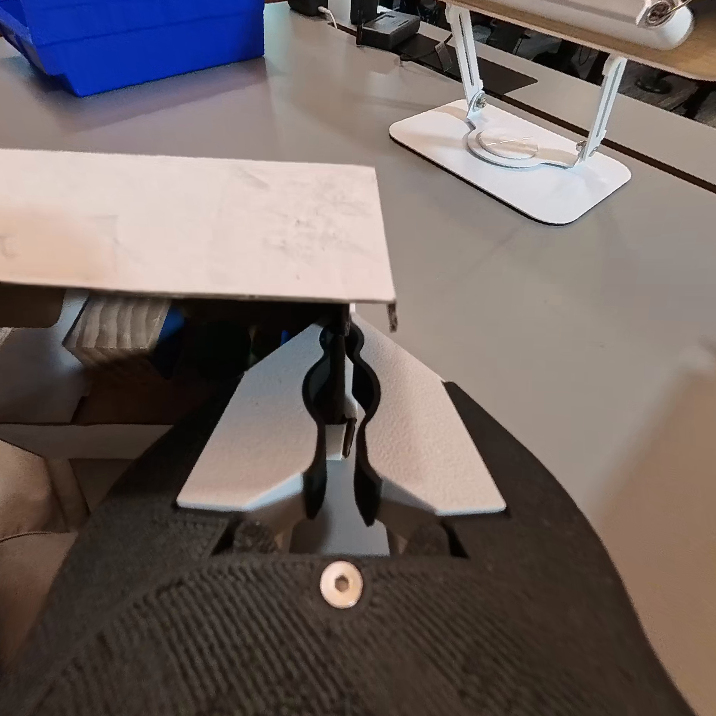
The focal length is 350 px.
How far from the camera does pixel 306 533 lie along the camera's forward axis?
16.4 centimetres

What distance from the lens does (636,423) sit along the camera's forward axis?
21.2 cm

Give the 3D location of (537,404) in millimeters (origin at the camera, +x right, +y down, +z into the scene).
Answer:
(107, 27, 213)

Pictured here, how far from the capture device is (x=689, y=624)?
160 mm

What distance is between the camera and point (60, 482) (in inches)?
10.01

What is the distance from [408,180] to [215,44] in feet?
1.15

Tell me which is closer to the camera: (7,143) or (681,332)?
(681,332)

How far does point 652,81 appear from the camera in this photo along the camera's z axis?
2597mm

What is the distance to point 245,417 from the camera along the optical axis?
0.08 meters

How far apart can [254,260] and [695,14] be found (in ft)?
0.97

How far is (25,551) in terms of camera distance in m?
0.21

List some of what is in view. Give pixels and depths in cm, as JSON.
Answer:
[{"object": "white cube", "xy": [118, 330], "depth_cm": 13.3}, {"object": "white document stand", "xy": [512, 164], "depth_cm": 35.5}, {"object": "blue bin", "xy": [132, 21], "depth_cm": 36.0}, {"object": "lid", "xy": [154, 222], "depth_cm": 6.3}]

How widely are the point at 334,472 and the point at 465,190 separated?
0.30 m

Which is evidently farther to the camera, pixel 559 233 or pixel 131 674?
pixel 559 233

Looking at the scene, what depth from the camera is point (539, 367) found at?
228mm

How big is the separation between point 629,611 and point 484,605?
0.02 metres

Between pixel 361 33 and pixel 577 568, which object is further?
pixel 361 33

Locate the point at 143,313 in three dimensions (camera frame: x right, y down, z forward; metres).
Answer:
(-0.087, -0.019, 0.136)
